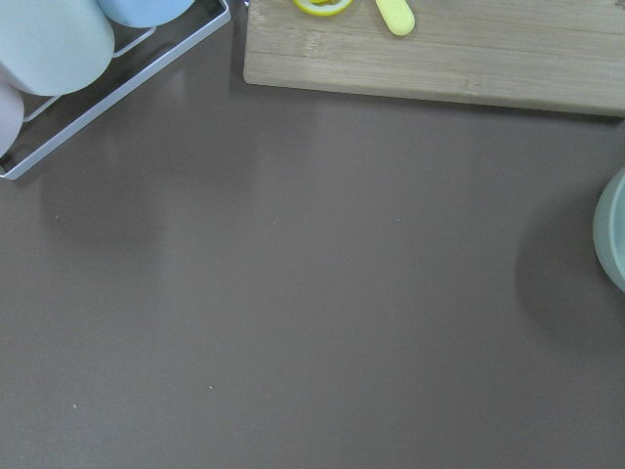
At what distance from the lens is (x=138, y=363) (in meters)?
0.367

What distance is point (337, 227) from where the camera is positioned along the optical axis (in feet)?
1.230

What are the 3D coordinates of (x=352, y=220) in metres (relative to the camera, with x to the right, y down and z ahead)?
(0.032, -0.014, 0.375)

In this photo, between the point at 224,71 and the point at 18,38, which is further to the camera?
the point at 224,71

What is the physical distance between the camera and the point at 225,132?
374mm

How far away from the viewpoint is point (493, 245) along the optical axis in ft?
1.244

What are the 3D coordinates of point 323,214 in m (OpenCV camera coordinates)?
(0.009, -0.019, 0.375)

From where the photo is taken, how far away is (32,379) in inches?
14.29

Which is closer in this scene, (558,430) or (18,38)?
(18,38)

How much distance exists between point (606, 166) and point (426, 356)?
0.223 meters

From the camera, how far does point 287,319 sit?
372mm

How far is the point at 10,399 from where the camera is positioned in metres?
0.362

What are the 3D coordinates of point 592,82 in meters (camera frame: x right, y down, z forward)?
(0.229, -0.127, 0.371)

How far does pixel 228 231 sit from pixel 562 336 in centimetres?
29.1

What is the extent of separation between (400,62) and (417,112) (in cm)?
4.3

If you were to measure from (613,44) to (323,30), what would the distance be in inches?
9.45

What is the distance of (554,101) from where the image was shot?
0.370m

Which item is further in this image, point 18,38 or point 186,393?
point 186,393

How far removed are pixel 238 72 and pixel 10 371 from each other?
0.999 feet

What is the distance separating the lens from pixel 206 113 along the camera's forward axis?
0.374 metres

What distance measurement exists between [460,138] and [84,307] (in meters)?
0.338
